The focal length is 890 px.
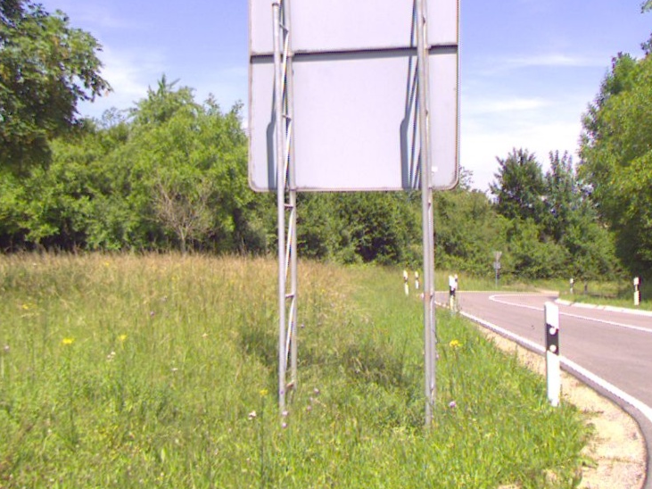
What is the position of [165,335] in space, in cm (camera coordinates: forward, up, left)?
(915, -90, 168)

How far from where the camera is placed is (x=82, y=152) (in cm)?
4824

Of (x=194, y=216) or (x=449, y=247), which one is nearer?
(x=194, y=216)

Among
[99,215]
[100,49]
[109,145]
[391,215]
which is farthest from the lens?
[391,215]

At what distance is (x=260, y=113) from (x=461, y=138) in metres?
1.93

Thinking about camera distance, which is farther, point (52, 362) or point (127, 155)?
point (127, 155)

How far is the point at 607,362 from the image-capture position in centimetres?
1230

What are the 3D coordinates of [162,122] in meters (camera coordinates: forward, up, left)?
(43.91, 5.85, 8.23)

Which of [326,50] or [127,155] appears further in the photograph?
[127,155]

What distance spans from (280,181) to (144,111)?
1667 inches

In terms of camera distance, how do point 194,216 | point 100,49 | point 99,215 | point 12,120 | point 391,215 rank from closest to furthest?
point 12,120
point 100,49
point 194,216
point 99,215
point 391,215

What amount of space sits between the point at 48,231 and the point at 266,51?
37.1 m

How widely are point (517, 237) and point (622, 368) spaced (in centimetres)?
6870

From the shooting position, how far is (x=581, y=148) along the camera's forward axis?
4408 cm

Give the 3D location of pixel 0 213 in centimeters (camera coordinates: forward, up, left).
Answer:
(4419, 151, 1655)

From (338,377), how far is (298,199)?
5.40 feet

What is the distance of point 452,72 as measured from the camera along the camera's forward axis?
8081 millimetres

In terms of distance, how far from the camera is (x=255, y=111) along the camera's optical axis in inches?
334

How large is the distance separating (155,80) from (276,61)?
42.3 metres

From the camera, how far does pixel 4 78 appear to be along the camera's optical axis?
1440 cm

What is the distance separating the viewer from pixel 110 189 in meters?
47.1

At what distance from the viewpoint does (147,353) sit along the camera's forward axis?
322 inches

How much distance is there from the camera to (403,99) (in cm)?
820
